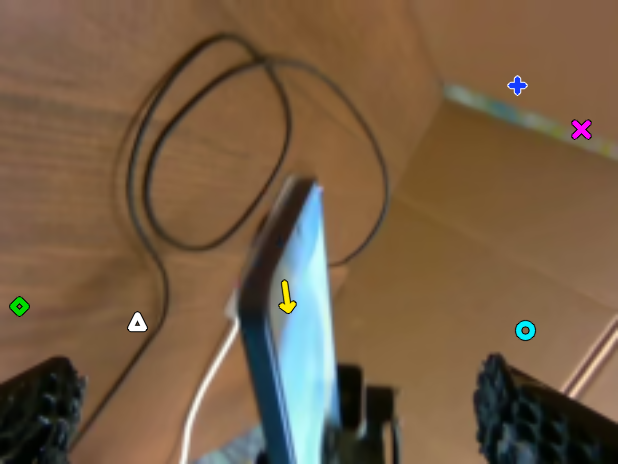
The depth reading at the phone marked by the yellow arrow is 11cm.
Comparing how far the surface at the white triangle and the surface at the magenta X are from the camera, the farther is the surface at the magenta X.
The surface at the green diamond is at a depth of 30cm.
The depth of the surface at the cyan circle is 76cm.
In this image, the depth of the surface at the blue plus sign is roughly 64cm.
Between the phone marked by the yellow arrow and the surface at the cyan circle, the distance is 77cm.
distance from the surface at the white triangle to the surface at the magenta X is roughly 71cm
